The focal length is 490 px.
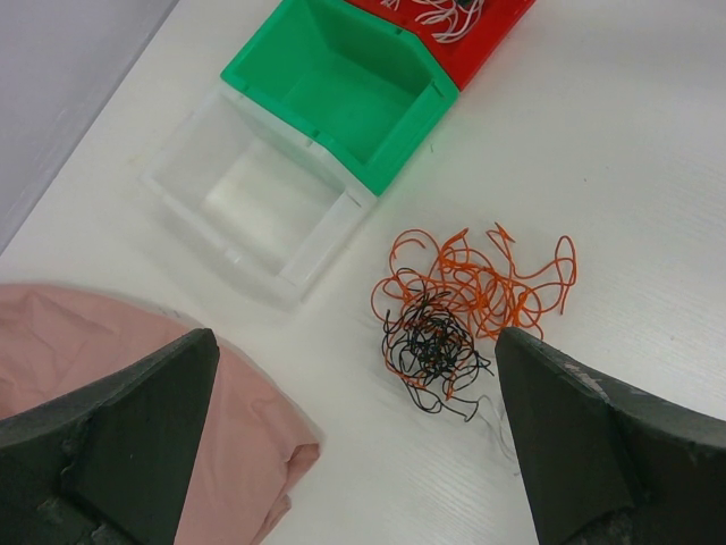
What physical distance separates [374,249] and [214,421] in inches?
8.07

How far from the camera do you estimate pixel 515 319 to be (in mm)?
394

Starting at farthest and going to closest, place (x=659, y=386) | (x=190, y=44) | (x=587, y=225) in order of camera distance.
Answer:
(x=190, y=44) > (x=587, y=225) > (x=659, y=386)

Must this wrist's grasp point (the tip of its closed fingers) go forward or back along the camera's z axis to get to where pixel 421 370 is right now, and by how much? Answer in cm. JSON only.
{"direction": "forward", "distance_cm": 26.2}

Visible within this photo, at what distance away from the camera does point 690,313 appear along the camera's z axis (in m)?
0.368

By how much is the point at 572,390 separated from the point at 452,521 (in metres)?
0.326

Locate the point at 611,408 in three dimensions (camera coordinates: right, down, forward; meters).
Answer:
(0.043, 0.023, 0.084)

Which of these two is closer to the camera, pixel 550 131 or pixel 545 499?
pixel 545 499

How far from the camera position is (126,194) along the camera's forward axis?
546 mm

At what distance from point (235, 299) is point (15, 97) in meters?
0.344

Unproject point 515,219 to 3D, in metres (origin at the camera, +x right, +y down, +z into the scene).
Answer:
(0.131, -0.045, 0.422)

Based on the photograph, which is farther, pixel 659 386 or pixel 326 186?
pixel 326 186

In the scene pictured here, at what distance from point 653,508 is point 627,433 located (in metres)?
0.011

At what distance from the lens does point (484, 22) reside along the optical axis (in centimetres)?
43.7

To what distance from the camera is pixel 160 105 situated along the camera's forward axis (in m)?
0.568

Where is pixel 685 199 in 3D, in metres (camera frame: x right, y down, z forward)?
(0.258, -0.059, 0.390)

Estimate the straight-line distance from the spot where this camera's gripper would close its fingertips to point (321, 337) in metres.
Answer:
0.295

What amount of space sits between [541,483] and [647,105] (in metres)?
0.414

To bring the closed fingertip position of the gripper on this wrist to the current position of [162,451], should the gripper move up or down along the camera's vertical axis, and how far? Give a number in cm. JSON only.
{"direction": "down", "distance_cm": 2.0}

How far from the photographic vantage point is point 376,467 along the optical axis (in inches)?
15.68

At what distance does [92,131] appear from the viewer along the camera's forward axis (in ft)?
1.924

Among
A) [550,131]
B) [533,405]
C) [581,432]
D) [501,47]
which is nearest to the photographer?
[581,432]

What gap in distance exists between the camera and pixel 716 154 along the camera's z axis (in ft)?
1.288

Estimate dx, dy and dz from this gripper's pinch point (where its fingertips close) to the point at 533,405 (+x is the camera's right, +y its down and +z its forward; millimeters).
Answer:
(43, 13, -33)

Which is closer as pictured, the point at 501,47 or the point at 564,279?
the point at 564,279

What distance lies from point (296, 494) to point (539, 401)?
34.9 cm

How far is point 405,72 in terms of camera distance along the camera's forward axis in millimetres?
448
